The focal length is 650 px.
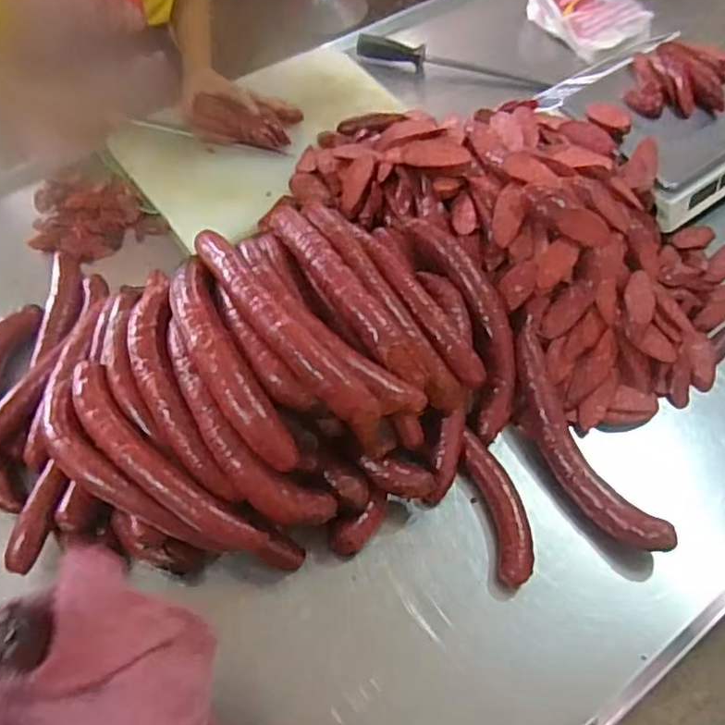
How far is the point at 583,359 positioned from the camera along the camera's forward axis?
2.671 ft

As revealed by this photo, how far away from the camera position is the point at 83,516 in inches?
27.23

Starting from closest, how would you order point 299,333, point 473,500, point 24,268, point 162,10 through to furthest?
point 299,333 < point 473,500 < point 24,268 < point 162,10

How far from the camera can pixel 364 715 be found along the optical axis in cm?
74.2

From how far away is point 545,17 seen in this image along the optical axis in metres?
1.253

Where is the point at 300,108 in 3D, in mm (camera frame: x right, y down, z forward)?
(-98, -404, 1083)

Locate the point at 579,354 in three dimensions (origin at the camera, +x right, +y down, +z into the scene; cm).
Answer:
(27.6, -0.8, 81.1)

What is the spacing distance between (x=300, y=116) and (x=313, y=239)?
0.425 meters

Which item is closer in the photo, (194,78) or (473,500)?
(473,500)

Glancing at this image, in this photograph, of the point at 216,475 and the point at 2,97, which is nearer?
the point at 216,475

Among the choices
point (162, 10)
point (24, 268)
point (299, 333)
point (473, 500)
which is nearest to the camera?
point (299, 333)

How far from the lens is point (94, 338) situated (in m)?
0.785

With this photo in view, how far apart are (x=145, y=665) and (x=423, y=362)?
0.399m

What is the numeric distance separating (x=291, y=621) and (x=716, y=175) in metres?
0.876

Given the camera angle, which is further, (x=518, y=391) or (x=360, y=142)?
(x=360, y=142)

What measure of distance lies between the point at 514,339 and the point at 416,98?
0.602 meters

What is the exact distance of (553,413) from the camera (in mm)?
776

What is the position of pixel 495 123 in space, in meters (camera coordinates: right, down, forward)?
(0.185, -0.326, 0.914)

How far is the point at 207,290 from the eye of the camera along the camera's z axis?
0.690 metres

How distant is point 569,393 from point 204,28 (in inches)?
33.07

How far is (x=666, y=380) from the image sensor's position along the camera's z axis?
0.832m

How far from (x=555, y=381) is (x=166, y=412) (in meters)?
0.458

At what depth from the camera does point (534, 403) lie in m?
0.786
